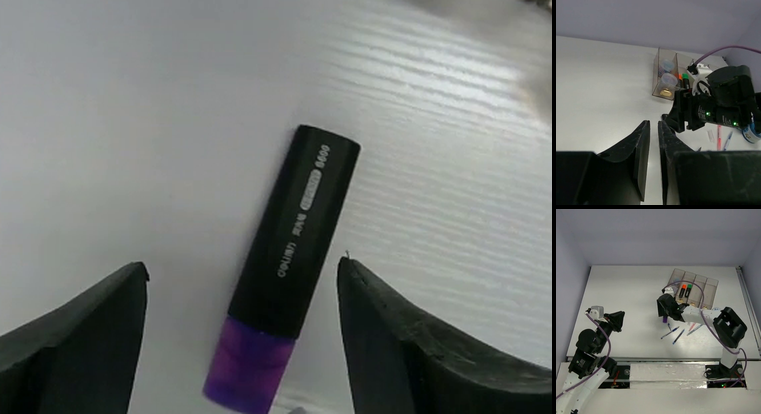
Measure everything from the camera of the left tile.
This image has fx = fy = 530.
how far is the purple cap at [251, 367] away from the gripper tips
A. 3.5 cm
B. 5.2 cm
B.
